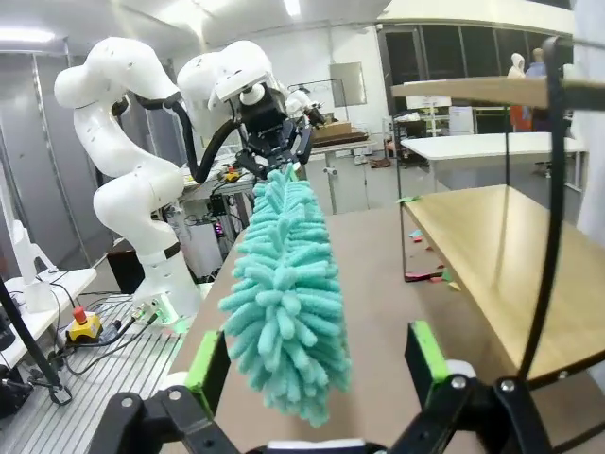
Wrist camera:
<question>Would you say the shelf at (492, 246) or the surface at (364, 376) is farther from the camera?
A. the shelf at (492, 246)
B. the surface at (364, 376)</question>
<answer>B</answer>
<question>Which lies at a shorter distance from the camera: the surface at (108, 359) or the surface at (61, 158)?
A. the surface at (108, 359)
B. the surface at (61, 158)</question>
<answer>A</answer>
<question>I'd like the distance from the camera to the surface at (549, 323).
A. 21.5 cm
B. 10.7 cm</question>
<answer>A</answer>
<question>Which object, the surface at (173, 56) or the surface at (216, 65), has more distance to the camera?
A. the surface at (173, 56)
B. the surface at (216, 65)</question>
<answer>A</answer>
<question>how far away is the surface at (84, 161) from the camera in this shot
A. 222.4 cm
B. 362.0 cm</question>
<answer>B</answer>
